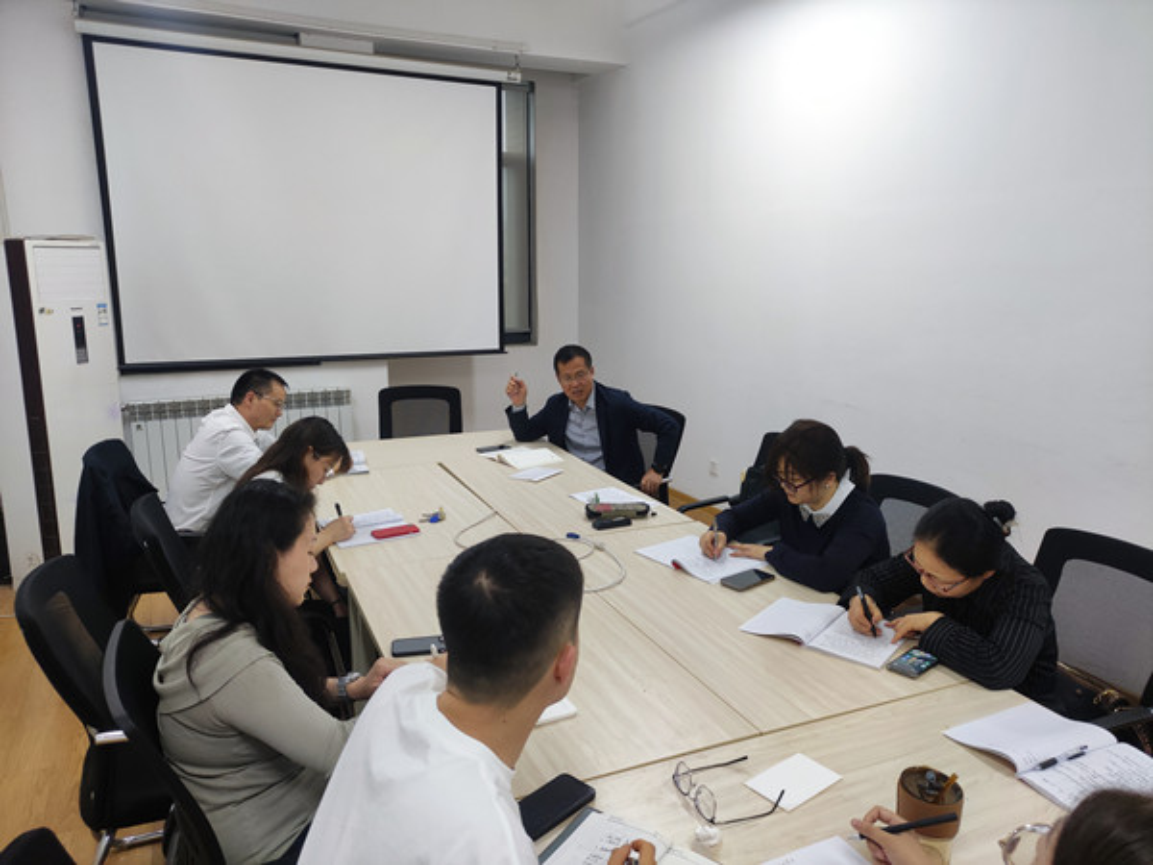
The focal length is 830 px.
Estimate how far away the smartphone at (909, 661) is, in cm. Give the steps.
Opposite edges: (886, 667), (937, 660)
True span across the line of sight ≈ 12.2 cm
Span in the image = √((937 - 886)² + (667 - 660)²) = 51 px
Distance from the camera = focal length · true span / span in the image = 830 · 12.2 / 51 = 198.5 cm
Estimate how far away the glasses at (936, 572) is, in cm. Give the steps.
Opposite edges: (905, 551), (967, 593)
True span across the line of sight ≈ 18.3 cm
Span in the image = √((967 - 905)² + (593 - 551)²) = 75 px
Distance from the camera = focal length · true span / span in the image = 830 · 18.3 / 75 = 202.5 cm
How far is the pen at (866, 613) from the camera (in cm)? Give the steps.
Opposite edges: (858, 586), (873, 635)
True span across the line of sight ≈ 13.0 cm
Span in the image = √((873 - 858)² + (635 - 586)²) = 51 px
Distance from the camera = focal length · true span / span in the image = 830 · 13.0 / 51 = 211.6 cm
